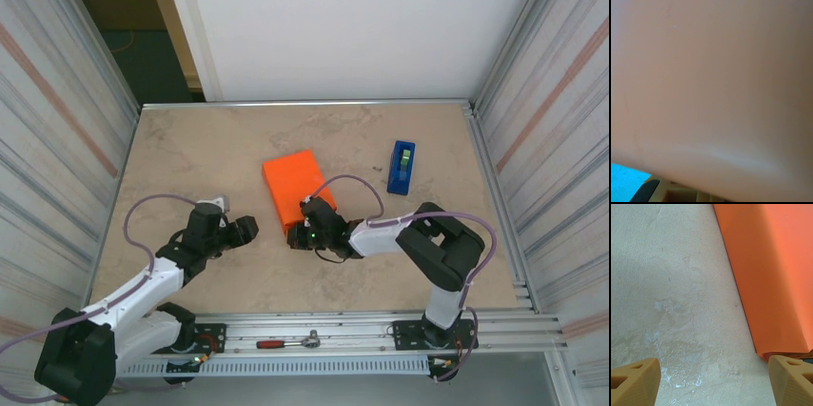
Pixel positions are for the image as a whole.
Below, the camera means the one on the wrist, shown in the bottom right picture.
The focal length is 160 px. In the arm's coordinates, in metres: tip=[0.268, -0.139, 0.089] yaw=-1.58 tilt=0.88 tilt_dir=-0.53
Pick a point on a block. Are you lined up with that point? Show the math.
Block: pixel (781, 275)
Spot straight below the gripper: (673, 358)
Offset right in the image: about 0.078 m
Offset up in the image: about 0.077 m
Image right, in the arm's axes = (cos(yaw), sin(yaw)) = (cos(-1.58), sin(-1.58)) = (-0.009, -1.000)
Image up, in the arm's axes = (-sin(yaw), cos(yaw)) = (1.000, -0.009)
Move = offset right * image right + offset up * image up = 0.078 * (-0.009, -1.000) + 0.077 * (1.000, -0.009) = (0.076, -0.079) m
New position = tip + move = (0.268, -0.139) + (0.076, -0.079) = (0.344, -0.218) m
Length of the move = sqrt(0.076^2 + (-0.079)^2) = 0.110 m
Lined up (within 0.02 m)? 0.110 >= 0.02, so no
